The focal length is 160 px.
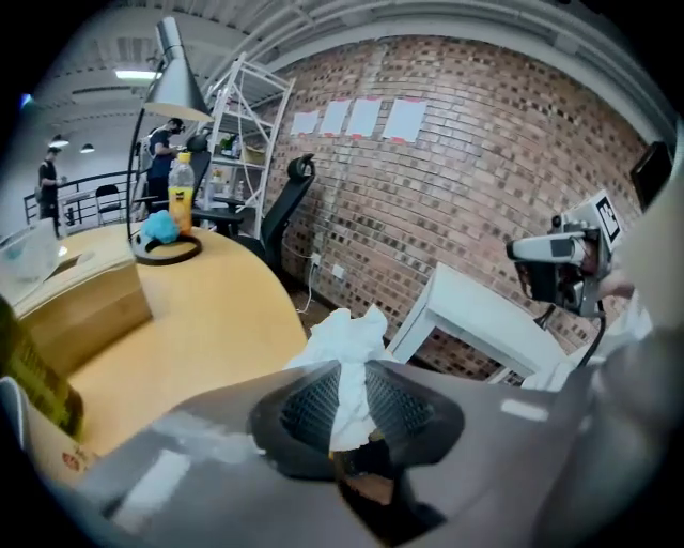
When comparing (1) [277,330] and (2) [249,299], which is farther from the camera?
(2) [249,299]

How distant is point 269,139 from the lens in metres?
1.252

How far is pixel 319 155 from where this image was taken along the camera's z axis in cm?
109.6

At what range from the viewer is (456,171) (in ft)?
2.235

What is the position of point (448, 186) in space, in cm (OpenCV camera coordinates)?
(55.3, -51.3, 73.2)

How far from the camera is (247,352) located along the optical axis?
153 mm

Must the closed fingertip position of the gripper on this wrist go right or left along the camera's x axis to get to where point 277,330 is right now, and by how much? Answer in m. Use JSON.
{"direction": "left", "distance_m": 0.098}

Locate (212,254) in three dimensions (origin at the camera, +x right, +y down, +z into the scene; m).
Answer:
(-0.296, -0.057, 0.293)

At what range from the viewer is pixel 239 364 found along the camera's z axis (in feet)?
0.455

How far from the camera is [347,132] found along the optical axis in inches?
36.36

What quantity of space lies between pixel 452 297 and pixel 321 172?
4.076 ft

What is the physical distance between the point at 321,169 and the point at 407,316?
1.279 m

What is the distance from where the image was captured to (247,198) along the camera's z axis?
160.6 cm

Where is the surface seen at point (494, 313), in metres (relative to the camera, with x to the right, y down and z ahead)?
(0.518, 0.115, 0.450)

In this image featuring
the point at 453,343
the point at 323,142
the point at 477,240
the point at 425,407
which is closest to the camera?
the point at 425,407

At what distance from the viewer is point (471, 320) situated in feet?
1.160

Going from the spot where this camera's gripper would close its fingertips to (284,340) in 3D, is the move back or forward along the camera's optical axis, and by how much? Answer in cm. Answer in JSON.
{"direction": "forward", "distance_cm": 7.5}

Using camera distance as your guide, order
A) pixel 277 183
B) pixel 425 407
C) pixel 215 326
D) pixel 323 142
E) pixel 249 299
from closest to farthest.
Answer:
pixel 425 407
pixel 215 326
pixel 249 299
pixel 323 142
pixel 277 183

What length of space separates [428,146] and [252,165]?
1510 millimetres

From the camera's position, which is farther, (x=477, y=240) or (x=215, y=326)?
(x=477, y=240)

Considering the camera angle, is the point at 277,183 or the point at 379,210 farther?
the point at 277,183

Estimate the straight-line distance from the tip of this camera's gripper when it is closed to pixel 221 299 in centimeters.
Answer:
21.6

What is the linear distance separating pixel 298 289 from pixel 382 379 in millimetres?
1546

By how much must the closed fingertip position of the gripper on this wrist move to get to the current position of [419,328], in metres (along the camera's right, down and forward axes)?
(0.203, 0.087, 0.332)

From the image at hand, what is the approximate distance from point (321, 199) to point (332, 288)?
0.729 m

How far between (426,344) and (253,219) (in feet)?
7.033

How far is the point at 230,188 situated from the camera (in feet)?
4.352
